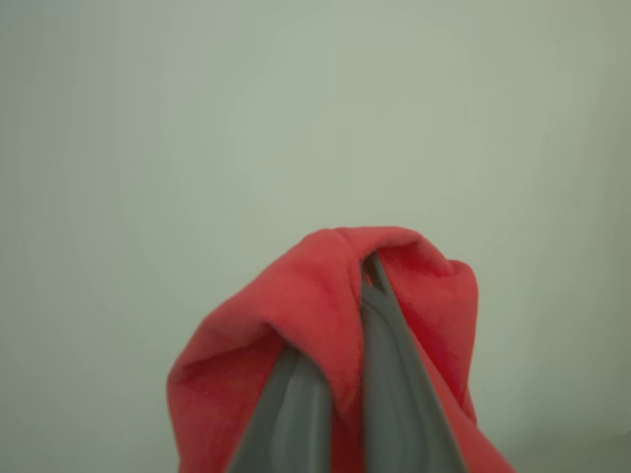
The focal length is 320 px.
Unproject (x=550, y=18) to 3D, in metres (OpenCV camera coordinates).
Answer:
(0.518, -0.482, 0.701)

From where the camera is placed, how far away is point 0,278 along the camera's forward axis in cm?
66.2

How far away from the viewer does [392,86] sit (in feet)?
2.341

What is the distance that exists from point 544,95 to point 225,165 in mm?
742

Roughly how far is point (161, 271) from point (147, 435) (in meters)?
0.373

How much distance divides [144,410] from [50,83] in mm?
695

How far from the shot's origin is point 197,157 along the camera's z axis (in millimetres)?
699

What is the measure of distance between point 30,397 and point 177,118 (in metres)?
0.661

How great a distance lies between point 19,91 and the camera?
62.7 cm

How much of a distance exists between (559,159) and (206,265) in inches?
33.83

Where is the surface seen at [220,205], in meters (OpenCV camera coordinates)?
(-0.200, -0.066, 0.706)

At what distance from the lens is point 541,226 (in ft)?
2.482

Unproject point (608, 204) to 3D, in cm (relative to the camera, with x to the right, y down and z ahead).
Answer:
(74.5, -8.3, 77.3)

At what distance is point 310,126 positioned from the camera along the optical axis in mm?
708

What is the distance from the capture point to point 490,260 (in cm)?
74.8

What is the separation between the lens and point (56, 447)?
0.672 metres

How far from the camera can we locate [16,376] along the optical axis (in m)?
0.664

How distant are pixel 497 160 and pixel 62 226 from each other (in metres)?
0.947
